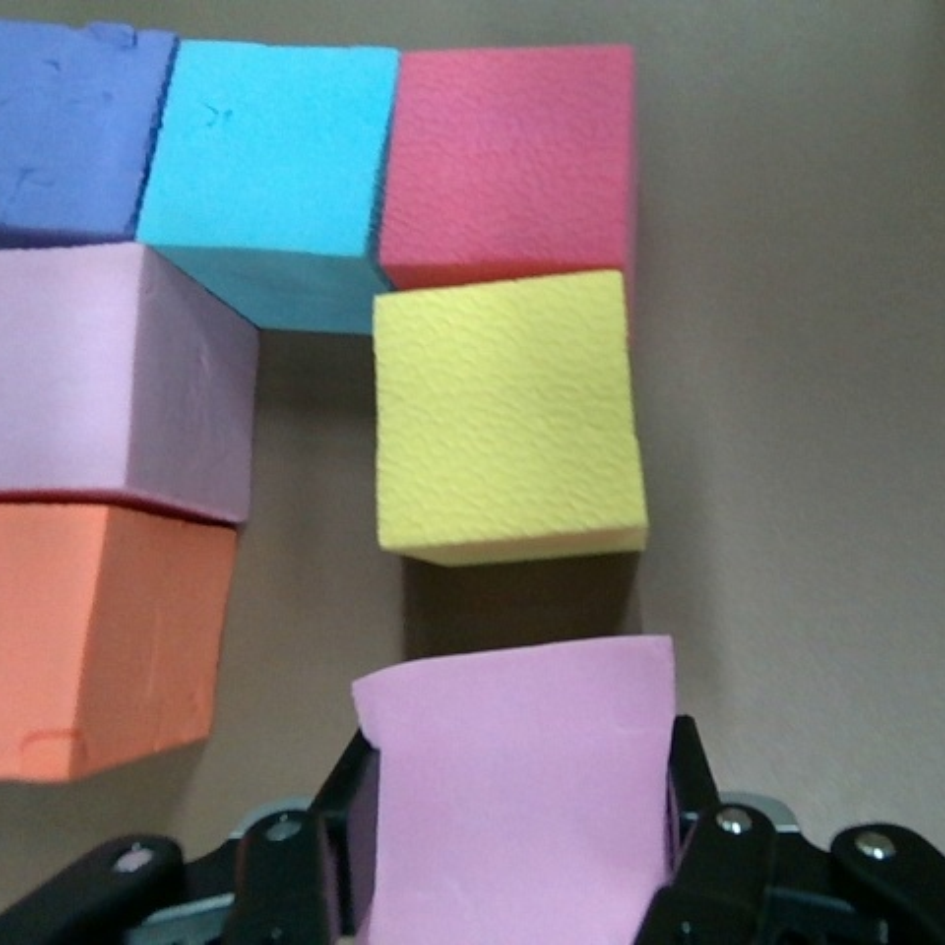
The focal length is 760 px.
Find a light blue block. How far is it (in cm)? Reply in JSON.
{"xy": [262, 201], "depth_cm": 19.0}
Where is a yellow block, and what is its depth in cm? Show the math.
Location: (506, 428)
Endpoints: (378, 432), (631, 410)
Apparent span = sqrt((631 - 378)^2 + (432 - 410)^2) = 254 px
Actual span: about 5.7 cm
Distance from the camera = focal length * actual span / apparent span = 760 * 5.7 / 254 = 17.1 cm
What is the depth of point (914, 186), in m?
0.24
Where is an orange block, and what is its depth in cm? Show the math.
Location: (83, 609)
Endpoints: (86, 773), (90, 505)
Apparent span = sqrt((90 - 86)^2 + (773 - 505)^2) = 268 px
Actual span: about 6.2 cm
Distance from the camera = focal length * actual span / apparent span = 760 * 6.2 / 268 = 17.6 cm
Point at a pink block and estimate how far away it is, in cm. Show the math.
Location: (99, 378)
Endpoints: (90, 498), (105, 247)
Apparent span = sqrt((105 - 90)^2 + (498 - 247)^2) = 251 px
Actual span: about 6.4 cm
Distance from the camera = focal length * actual span / apparent span = 760 * 6.4 / 251 = 19.4 cm
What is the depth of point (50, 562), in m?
0.18
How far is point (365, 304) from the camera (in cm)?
21.5
